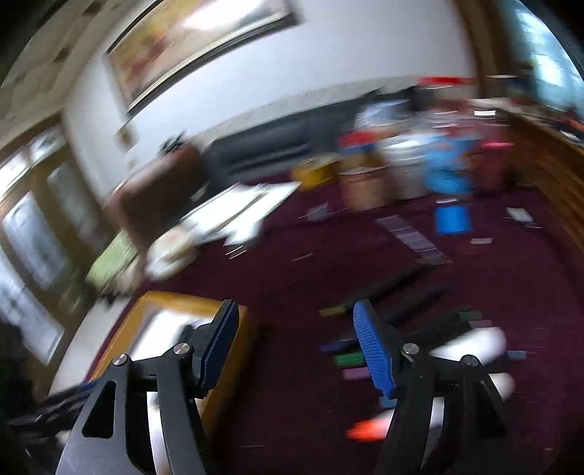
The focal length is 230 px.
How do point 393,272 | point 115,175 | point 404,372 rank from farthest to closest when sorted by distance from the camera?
point 115,175 > point 393,272 > point 404,372

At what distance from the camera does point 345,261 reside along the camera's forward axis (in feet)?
1.024

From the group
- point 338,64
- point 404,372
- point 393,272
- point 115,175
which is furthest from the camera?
point 115,175

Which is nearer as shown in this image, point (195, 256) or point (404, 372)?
point (404, 372)

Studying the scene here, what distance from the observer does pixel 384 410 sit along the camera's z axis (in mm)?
151

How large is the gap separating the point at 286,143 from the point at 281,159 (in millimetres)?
115

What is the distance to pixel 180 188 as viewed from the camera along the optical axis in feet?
4.835

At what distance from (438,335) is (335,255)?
0.622 feet

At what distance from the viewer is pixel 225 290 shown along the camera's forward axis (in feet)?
1.118

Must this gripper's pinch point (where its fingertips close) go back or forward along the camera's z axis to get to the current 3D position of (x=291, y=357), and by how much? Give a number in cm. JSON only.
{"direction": "forward", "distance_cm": 9.6}

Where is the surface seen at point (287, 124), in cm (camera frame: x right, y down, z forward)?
(-3.7, -81.6, 133.1)

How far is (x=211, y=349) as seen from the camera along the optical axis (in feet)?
0.246

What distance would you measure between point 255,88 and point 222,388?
1799 millimetres

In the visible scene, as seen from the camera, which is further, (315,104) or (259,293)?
(315,104)

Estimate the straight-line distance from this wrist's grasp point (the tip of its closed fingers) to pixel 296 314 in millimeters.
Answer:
147

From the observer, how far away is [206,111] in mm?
1530

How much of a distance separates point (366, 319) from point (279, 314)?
19.2 cm

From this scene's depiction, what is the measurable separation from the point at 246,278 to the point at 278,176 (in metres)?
0.412

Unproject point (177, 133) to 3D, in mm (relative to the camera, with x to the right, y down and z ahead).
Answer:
(-1068, -1050, 1684)

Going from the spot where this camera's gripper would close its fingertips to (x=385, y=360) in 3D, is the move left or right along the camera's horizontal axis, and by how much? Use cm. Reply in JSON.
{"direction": "right", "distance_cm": 3.4}

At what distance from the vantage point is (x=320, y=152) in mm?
1323

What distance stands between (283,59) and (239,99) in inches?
18.61

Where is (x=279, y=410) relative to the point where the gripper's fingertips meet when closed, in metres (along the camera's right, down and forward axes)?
(-0.015, 0.125, 0.050)

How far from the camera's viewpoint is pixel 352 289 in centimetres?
27.1

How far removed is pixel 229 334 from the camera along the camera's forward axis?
0.093 meters

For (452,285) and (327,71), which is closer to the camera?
(452,285)

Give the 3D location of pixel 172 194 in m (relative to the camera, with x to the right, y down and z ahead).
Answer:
(-0.862, -0.374, 1.403)
